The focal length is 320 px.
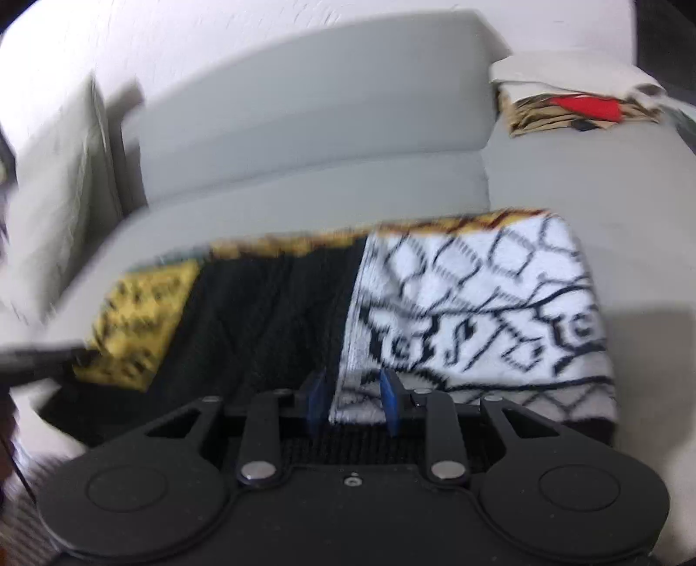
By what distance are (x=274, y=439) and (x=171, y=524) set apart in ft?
0.107

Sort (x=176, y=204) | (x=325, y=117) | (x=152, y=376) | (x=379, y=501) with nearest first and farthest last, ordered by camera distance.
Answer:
(x=379, y=501) < (x=152, y=376) < (x=325, y=117) < (x=176, y=204)

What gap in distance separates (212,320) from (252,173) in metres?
0.415

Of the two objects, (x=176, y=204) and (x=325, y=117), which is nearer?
(x=325, y=117)

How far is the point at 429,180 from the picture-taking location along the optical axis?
392mm

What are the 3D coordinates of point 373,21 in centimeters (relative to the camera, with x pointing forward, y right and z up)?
(37.0, 2.6, 43.5)

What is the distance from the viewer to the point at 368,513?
0.047 metres

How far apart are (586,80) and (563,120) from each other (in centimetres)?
6.8

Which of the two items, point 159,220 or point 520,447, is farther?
point 159,220

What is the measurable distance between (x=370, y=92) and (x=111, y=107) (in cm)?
78.3

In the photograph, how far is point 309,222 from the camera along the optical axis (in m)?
0.378

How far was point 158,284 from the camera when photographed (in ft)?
0.879

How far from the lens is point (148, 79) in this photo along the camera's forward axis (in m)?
0.556

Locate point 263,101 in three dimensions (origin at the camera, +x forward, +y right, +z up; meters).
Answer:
(0.475, -0.162, 0.348)

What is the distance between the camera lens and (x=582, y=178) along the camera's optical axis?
0.788 feet

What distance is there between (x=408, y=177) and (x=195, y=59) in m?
0.591

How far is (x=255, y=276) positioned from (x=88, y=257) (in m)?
0.626

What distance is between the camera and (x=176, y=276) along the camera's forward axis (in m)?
0.269

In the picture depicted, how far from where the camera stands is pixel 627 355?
5.78 inches

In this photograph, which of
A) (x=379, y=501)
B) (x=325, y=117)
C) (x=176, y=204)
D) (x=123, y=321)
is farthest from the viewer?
(x=176, y=204)

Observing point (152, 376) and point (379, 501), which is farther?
point (152, 376)

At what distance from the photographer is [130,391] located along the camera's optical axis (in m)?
0.196

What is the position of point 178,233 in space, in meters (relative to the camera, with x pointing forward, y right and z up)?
(0.458, -0.286, 0.108)
